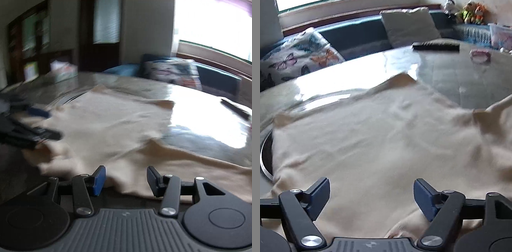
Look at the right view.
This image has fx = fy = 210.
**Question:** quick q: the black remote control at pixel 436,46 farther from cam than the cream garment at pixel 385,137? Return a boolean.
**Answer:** True

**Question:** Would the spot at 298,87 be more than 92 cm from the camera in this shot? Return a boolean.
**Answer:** False

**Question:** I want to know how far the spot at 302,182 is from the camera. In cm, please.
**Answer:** Depth: 20.8 cm.

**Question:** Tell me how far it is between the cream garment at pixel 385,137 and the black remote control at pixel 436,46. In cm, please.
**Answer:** Around 48.7 cm, point to point.

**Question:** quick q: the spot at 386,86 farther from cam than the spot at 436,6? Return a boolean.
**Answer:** False

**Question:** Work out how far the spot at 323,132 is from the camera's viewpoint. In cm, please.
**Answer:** Its depth is about 29.1 cm.

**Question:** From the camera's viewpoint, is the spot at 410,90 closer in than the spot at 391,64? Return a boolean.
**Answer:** True

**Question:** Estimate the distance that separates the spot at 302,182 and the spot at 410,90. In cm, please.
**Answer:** I'd say 24.9 cm.

